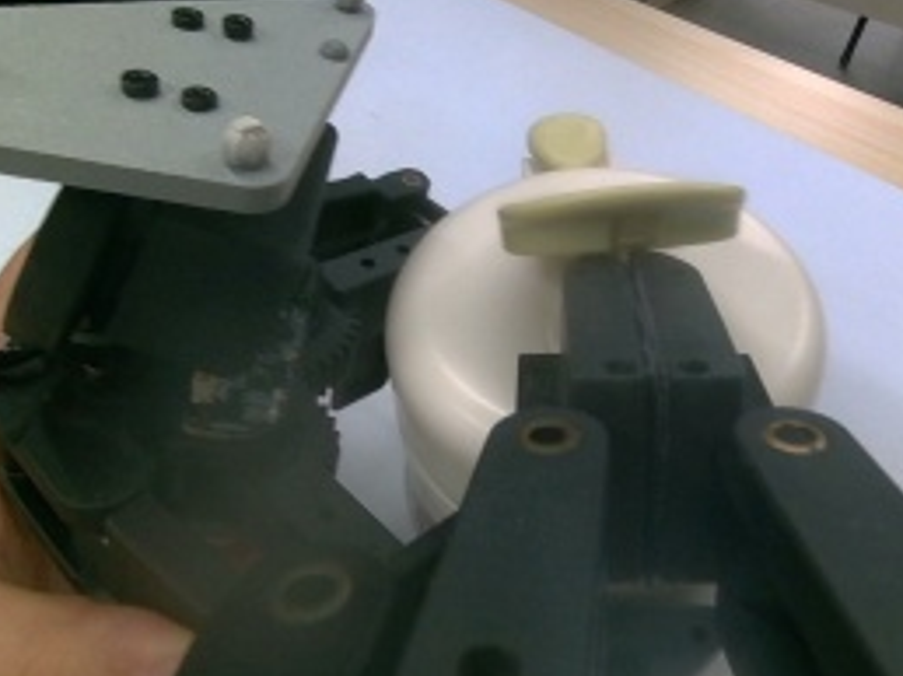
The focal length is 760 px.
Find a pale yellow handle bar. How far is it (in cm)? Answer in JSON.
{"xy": [621, 215], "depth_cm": 10.2}
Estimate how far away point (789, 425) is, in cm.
7.0
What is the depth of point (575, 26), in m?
0.504
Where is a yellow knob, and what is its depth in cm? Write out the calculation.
Position in the image: (568, 141)
Opposite edges: (530, 143), (607, 143)
Apparent span = 607 - 530 = 77 px
True span ≈ 1.8 cm
Distance = focal length · true span / apparent span = 760 · 1.8 / 77 = 17.8 cm
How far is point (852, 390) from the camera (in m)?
0.257
